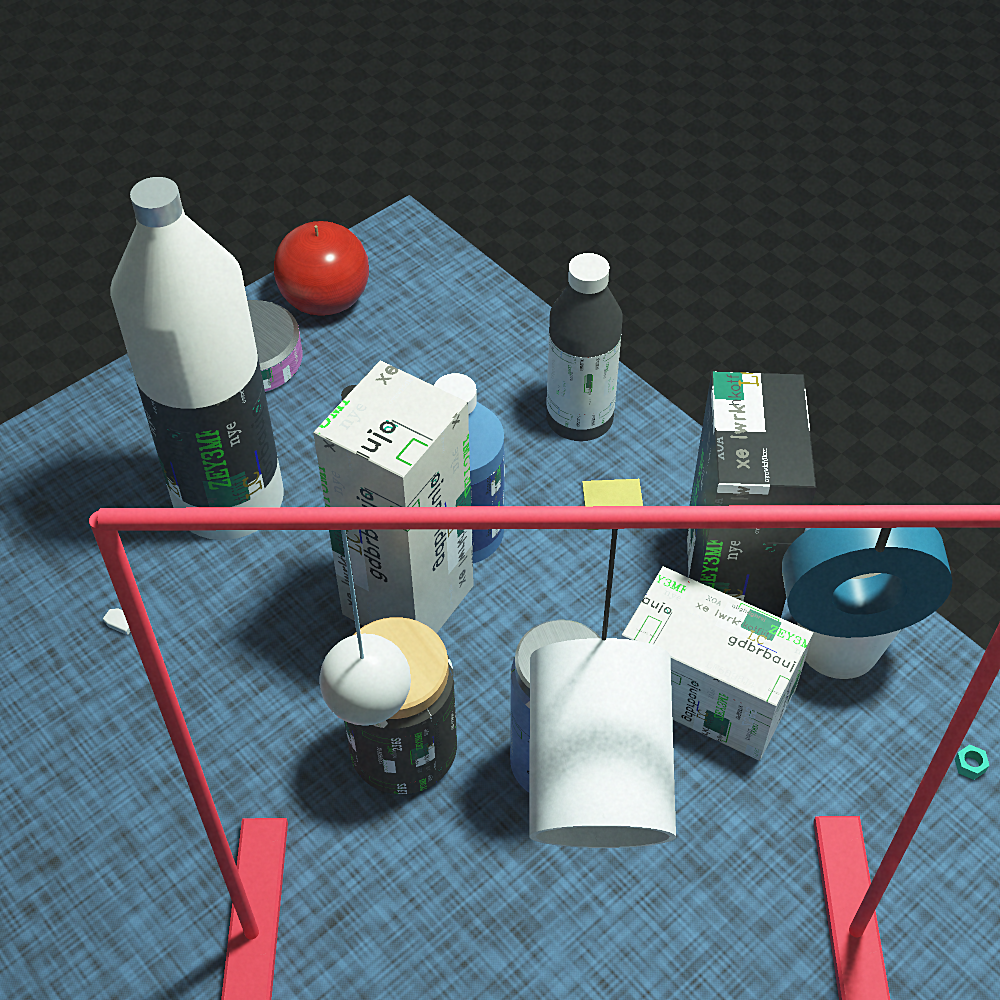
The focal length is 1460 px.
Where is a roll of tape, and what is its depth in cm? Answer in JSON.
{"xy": [870, 597], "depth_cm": 64.4}
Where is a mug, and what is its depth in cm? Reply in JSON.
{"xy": [601, 744], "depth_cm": 63.7}
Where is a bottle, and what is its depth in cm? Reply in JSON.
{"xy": [583, 352], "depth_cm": 111.3}
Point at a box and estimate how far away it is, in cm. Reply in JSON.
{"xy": [399, 465], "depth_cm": 90.8}
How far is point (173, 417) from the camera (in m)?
1.023
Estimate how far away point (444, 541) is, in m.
1.014
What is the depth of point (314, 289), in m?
1.234
